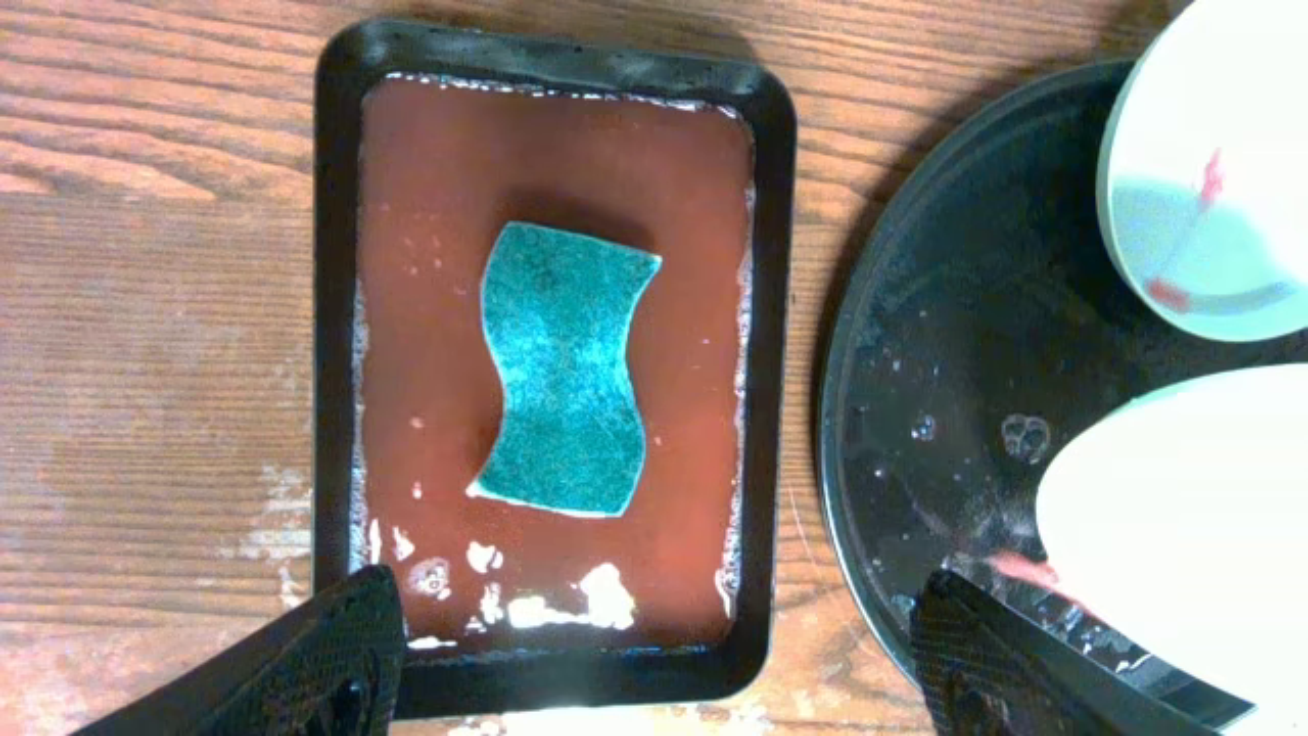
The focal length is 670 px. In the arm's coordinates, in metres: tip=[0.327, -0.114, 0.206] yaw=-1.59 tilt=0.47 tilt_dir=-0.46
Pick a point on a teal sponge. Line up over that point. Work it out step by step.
Teal sponge: at (567, 369)
Going straight down, the gripper lands at: (561, 426)
Offset right in the image ≈ 0.003 m
Offset up in the image ≈ 0.026 m
Image right, in the arm's axes = (cos(yaw), sin(yaw)) = (cos(-1.59), sin(-1.59)) = (-0.019, -1.000)
Image up, in the arm's axes = (-sin(yaw), cos(yaw)) = (1.000, -0.019)
Move = offset right · image right + offset up · image up = 0.003 · (-0.019, -1.000) + 0.026 · (1.000, -0.019) = (0.026, -0.003) m
Goal = tip + move = (0.327, -0.114) + (0.026, -0.003) = (0.353, -0.117) m
Distance to move = √(0.026² + (-0.003)²) = 0.026 m
Lined up already (within 0.02 m)? 0.026 ≥ 0.02, so no
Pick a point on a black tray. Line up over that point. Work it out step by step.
Black tray: at (961, 369)
Going straight down, the gripper lands at: (561, 426)
Offset right in the image ≈ 0.198 m
Offset up in the image ≈ 0.026 m
Image right, in the arm's axes = (cos(yaw), sin(yaw)) = (cos(-1.59), sin(-1.59)) = (-0.019, -1.000)
Image up, in the arm's axes = (-sin(yaw), cos(yaw)) = (1.000, -0.019)
Move = offset right · image right + offset up · image up = 0.198 · (-0.019, -1.000) + 0.026 · (1.000, -0.019) = (0.022, -0.198) m
Goal = tip + move = (0.327, -0.114) + (0.022, -0.198) = (0.349, -0.312) m
Distance to move = √(0.022² + (-0.198)²) = 0.199 m
Lined up already (within 0.02 m)? 0.199 ≥ 0.02, so no
